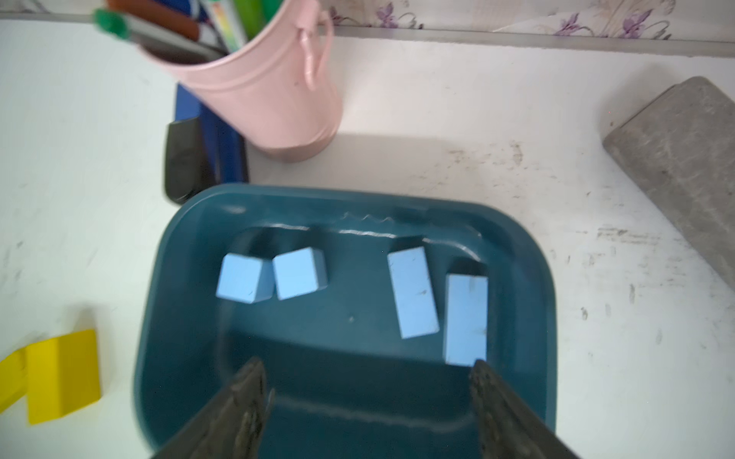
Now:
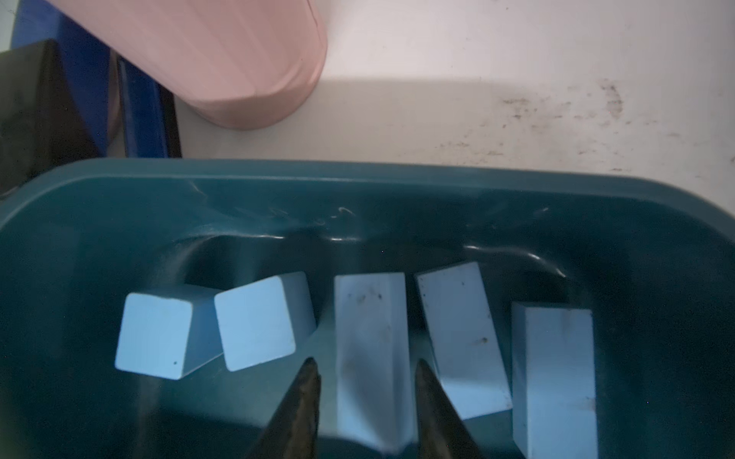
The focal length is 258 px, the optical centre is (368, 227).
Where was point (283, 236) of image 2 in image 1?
[309, 228]
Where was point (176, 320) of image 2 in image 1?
[251, 270]
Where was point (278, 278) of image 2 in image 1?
[310, 248]
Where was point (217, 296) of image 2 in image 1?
[275, 257]
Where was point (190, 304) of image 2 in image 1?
[259, 261]
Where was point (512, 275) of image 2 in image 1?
[447, 258]
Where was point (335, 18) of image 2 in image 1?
[347, 94]
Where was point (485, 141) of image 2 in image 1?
[436, 175]
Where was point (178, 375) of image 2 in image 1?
[251, 300]
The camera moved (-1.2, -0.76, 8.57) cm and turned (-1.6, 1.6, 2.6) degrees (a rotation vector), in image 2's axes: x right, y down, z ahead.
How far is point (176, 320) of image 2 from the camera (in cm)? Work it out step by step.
Match in image 1: (251, 270)
Lens distortion: small
Without the rotation = (251, 270) rotated by (1.6, -1.6, -2.6) degrees = (245, 269)
Parallax in x = 245 - 176 = 69 px
Pixels from centre = 245 - 368 = -123 px
Depth = (focal length · move right - pixels from centre · move ahead) / parallax = (258 · (-1.2) - (-123) · 8.57) / 69 = (-309.6 - (-1054.11)) / 69 = 744.51 / 69 = 10.8 cm
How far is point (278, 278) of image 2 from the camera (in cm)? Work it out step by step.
Match in image 1: (310, 248)
Lens distortion: small
Without the rotation = (310, 248) rotated by (1.6, -1.6, -2.6) degrees = (303, 244)
Parallax in y = 244 - 278 = -34 px
Pixels from centre = 244 - 227 = 17 px
Depth = (focal length · move down - pixels from centre · move ahead) / parallax = (258 · (-0.76) - 17 · 8.57) / (-34) = (-196.08 - 145.69) / (-34) = -341.77 / (-34) = 10.1 cm
